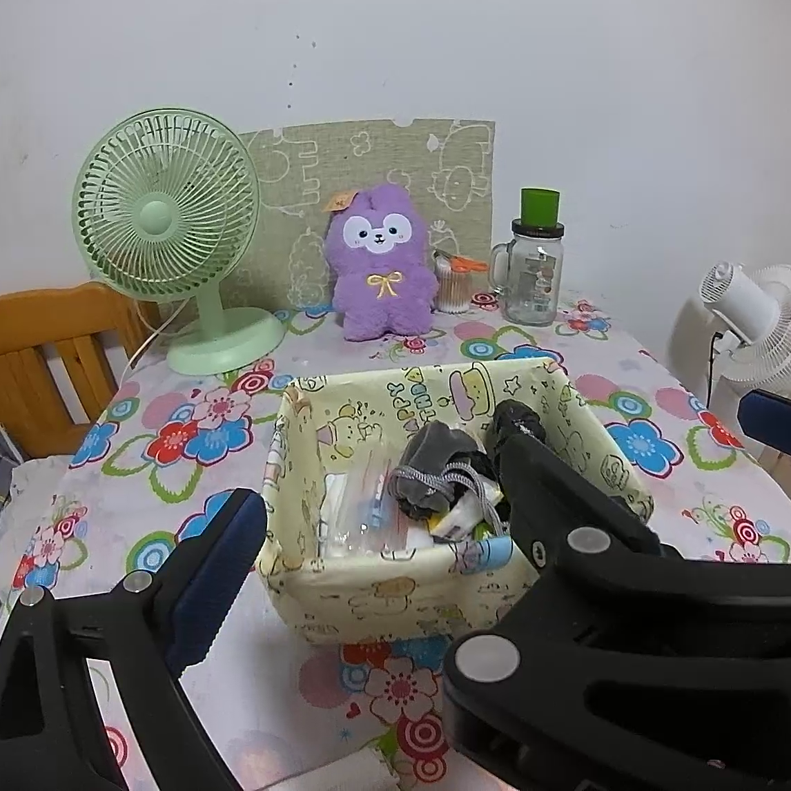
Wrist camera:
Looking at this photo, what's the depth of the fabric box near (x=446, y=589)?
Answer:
18.4 cm
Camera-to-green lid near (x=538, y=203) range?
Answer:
50.4 cm
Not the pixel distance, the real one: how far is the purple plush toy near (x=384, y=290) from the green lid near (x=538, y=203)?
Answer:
22.9 cm
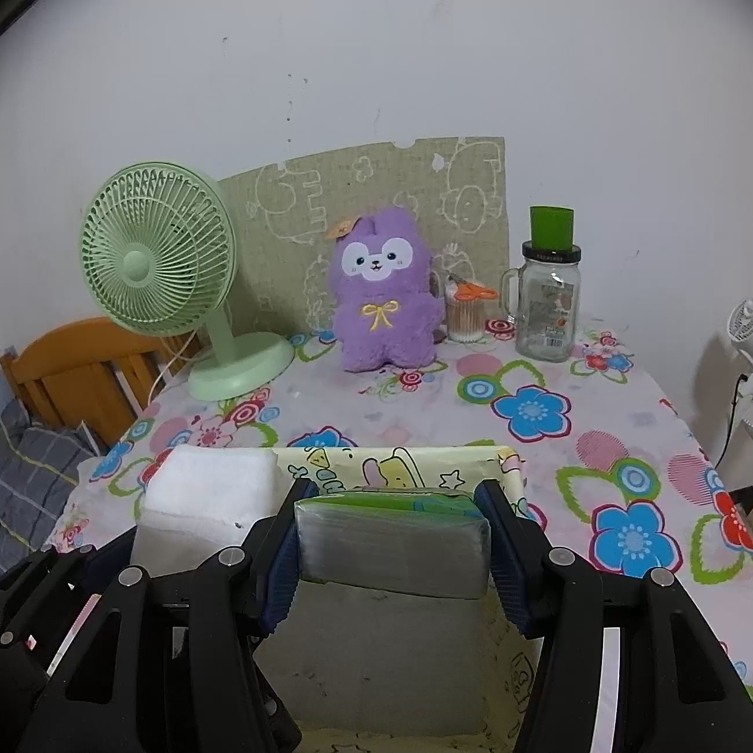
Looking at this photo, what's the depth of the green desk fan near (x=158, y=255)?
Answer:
28.9 cm
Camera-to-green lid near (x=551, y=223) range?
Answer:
33.3 cm
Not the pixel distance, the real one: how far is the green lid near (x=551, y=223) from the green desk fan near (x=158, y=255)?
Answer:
42.1 cm
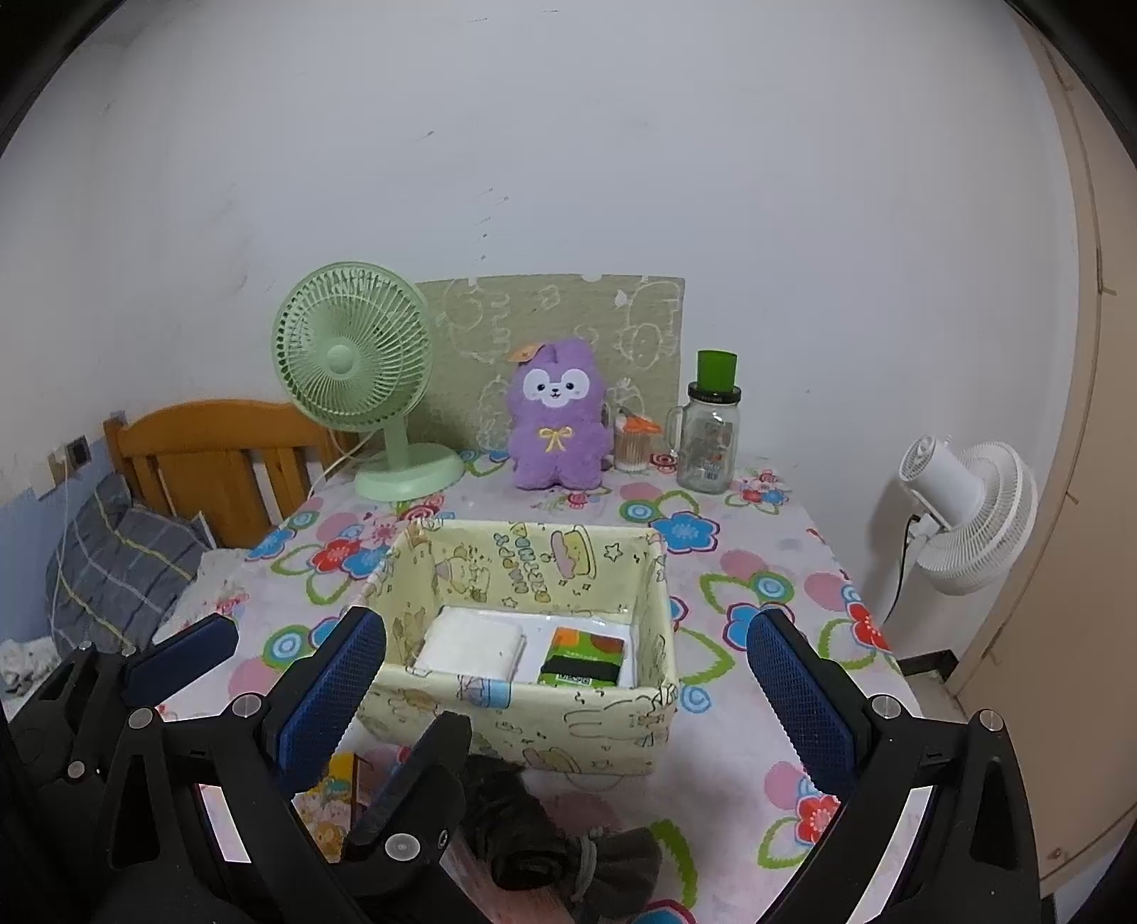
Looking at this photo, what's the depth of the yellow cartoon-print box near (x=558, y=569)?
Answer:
33.8 cm
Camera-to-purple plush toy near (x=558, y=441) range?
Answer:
57.2 cm
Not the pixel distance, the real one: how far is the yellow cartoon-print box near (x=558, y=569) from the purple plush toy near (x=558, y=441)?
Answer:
26.5 cm
